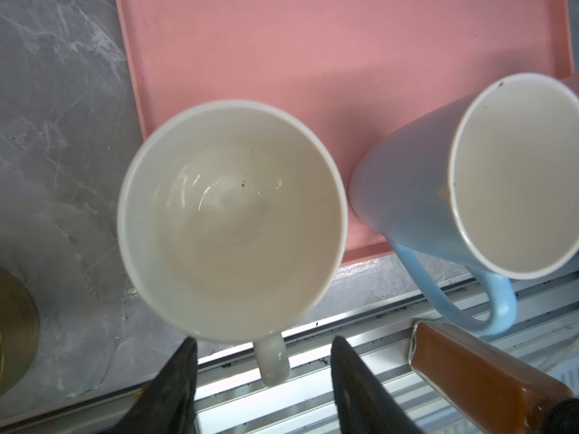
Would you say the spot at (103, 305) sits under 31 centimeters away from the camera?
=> yes
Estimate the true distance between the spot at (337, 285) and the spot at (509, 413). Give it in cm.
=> 11.8 centimeters
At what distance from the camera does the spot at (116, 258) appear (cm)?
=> 16.7 centimeters
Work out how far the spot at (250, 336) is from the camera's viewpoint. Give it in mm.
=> 86 millimeters
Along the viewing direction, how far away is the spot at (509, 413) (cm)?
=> 16.2 centimeters
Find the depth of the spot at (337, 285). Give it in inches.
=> 8.4 inches
